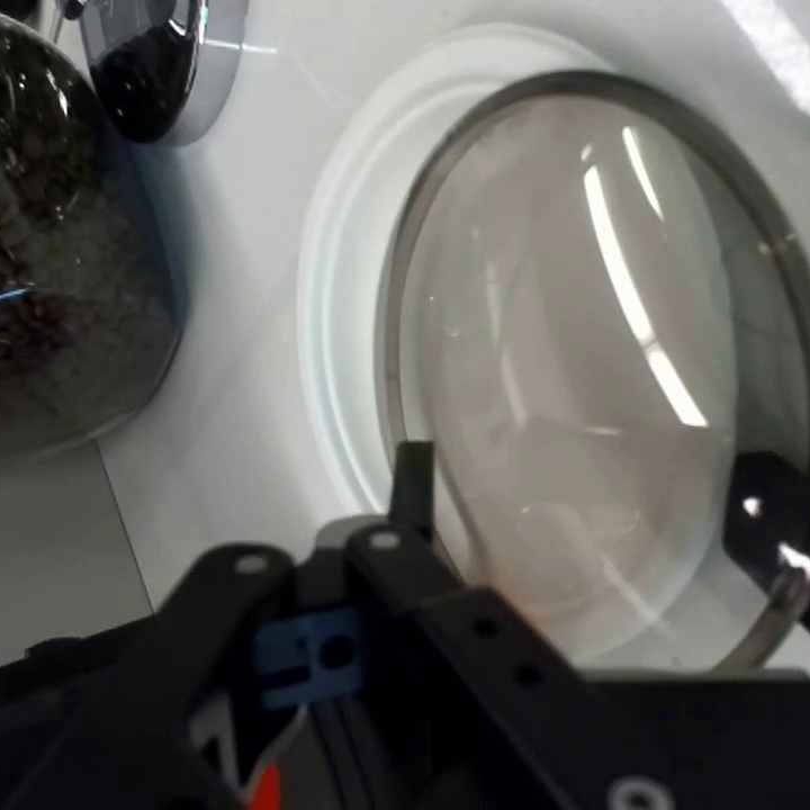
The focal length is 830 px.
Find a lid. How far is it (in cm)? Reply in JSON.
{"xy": [606, 361], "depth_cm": 17.9}
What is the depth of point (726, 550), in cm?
16.6
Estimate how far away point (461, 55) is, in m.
0.195
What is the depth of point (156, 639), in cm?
10.0
